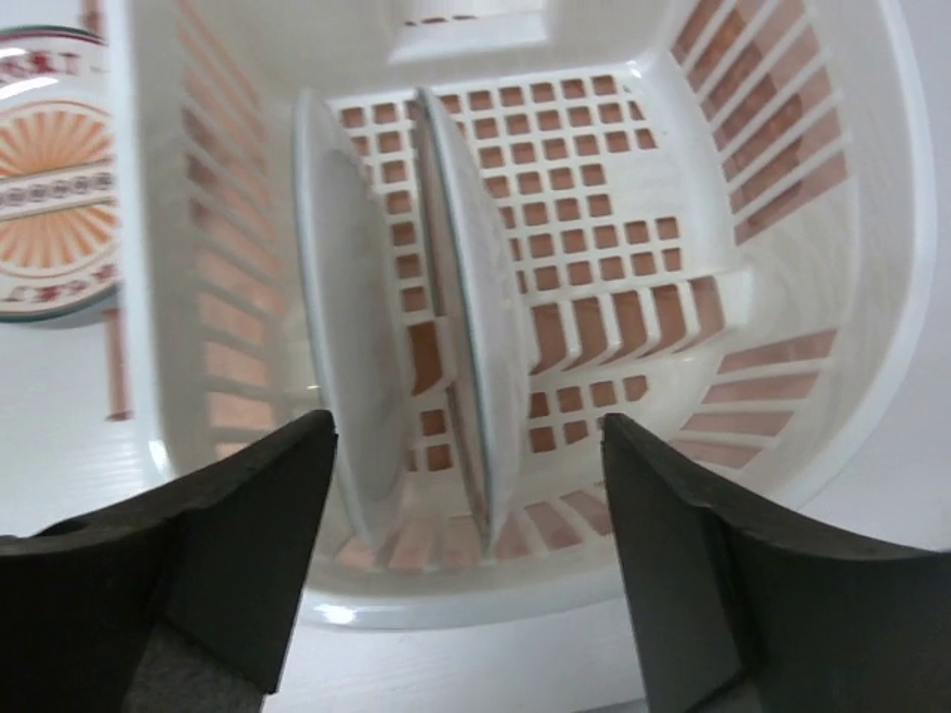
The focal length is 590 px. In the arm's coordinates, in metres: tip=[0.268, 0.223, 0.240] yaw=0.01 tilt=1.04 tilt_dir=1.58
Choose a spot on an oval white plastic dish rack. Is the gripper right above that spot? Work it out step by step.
Oval white plastic dish rack: pixel (694, 164)
Spot straight below the gripper: (470, 431)
Gap right in the image ≈ 0.140 m
Gap up in the image ≈ 0.184 m
Image right, in the arm's axes = (cos(yaw), sin(yaw)) = (cos(0.01), sin(0.01)) = (1.000, 0.010)
Image up, in the arm's axes = (-sin(yaw), cos(yaw)) = (-0.010, 1.000)
Move = gap right × image right + gap up × image up = 0.140 × (1.000, 0.010) + 0.184 × (-0.010, 1.000) = (0.138, 0.185) m
Goal = tip + move = (0.268, 0.223) + (0.138, 0.185) = (0.406, 0.408) m
Length of the move = √(0.138² + 0.185²) = 0.231 m
Lined up (within 0.02 m)? 0.231 ≥ 0.02, so no
